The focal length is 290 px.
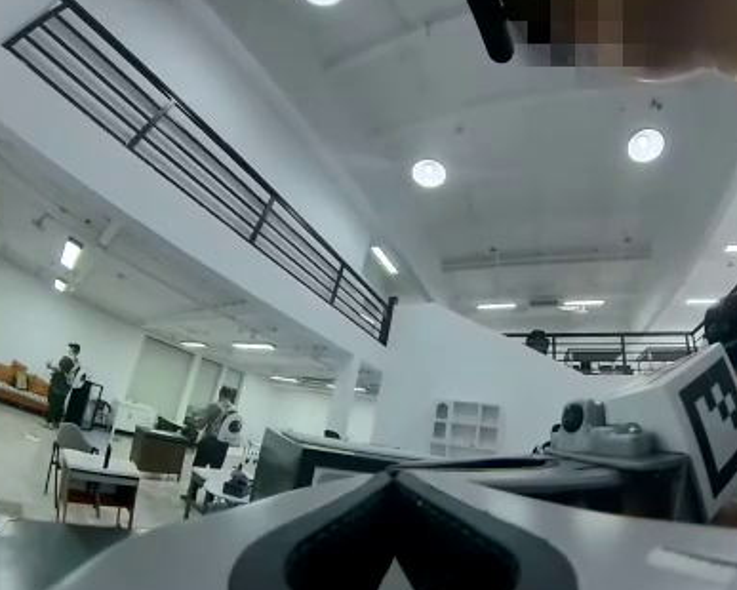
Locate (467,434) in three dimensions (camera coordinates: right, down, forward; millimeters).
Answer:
(1397, 1972, 3620)

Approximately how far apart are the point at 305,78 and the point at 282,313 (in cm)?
307.3

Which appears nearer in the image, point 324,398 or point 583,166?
point 583,166

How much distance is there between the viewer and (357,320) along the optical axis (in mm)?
4822

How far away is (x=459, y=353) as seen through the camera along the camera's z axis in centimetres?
441.6

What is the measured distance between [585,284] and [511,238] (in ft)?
8.702

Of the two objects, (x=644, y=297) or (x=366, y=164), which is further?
(x=644, y=297)

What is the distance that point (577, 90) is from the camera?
315.1cm

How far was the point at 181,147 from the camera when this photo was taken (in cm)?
245.7

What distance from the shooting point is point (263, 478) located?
0.476m

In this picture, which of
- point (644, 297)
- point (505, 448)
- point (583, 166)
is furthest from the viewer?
point (644, 297)

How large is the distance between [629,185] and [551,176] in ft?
4.879

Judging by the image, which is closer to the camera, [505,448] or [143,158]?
[143,158]

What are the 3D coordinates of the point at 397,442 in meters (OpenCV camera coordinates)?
(0.424, 2.288, 4.080)

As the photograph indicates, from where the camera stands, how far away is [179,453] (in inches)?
153.44

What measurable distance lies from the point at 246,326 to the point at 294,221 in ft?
6.235

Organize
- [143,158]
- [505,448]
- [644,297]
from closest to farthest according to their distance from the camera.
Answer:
1. [143,158]
2. [505,448]
3. [644,297]

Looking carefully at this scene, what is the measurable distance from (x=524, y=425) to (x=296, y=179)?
4640mm

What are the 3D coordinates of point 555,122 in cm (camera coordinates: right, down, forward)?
(281.0, -277.9, 369.8)

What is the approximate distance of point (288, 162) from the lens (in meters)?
3.791

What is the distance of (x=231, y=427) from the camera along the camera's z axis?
3.496 m

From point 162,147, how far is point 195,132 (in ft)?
1.379

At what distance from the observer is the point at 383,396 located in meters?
4.639
